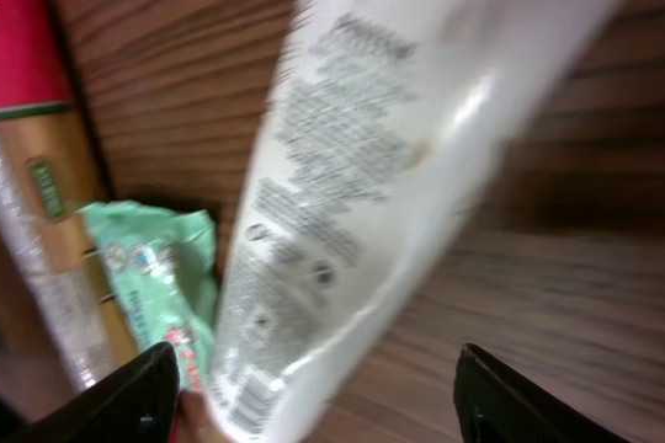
**With a barrier placed midway between the tube at column 442, row 54 and the teal packet at column 154, row 241, which side of it in the image, left or right, would the arm reach to grab the tube at column 442, row 54?**
Right

**Would it be a mistake to describe the teal packet at column 154, row 241 as being to the right of the tube at column 442, row 54 in this photo?**
Yes

